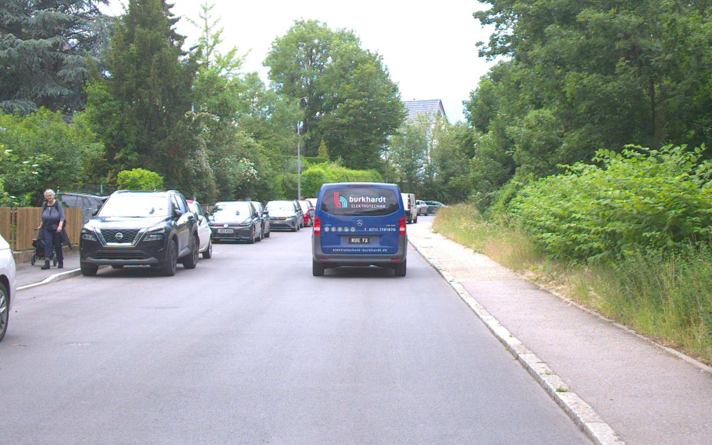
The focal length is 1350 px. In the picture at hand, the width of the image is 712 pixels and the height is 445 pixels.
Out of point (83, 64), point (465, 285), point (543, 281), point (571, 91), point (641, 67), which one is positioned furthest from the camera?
point (83, 64)

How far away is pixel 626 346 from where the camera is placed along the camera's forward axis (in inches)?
531

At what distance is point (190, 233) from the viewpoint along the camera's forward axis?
27.2 meters

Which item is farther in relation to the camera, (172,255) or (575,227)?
(172,255)

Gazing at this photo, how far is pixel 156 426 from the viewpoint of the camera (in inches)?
360

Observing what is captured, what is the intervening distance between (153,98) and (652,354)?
127 ft

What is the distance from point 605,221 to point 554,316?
5.96 ft

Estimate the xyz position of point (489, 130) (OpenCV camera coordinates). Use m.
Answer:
(7.03, -4.84, 71.09)

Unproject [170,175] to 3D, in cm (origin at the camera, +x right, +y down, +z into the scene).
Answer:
(-651, -163, 4732)

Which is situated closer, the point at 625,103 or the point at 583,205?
the point at 583,205

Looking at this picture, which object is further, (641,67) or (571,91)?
(571,91)

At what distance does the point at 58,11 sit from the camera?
192 feet

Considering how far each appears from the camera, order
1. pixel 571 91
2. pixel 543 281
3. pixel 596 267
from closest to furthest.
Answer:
pixel 596 267
pixel 543 281
pixel 571 91

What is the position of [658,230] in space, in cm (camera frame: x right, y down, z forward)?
(366, 9, 1630)

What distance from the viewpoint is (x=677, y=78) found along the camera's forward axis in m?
40.8

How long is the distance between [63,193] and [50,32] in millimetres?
34739

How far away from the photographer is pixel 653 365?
11.9m

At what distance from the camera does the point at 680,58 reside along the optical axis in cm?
3396

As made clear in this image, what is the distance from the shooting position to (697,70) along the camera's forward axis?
3421 centimetres

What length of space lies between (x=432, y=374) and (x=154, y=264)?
1489cm

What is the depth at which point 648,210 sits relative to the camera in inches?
606

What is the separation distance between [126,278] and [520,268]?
813cm

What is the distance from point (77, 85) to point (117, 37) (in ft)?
10.2
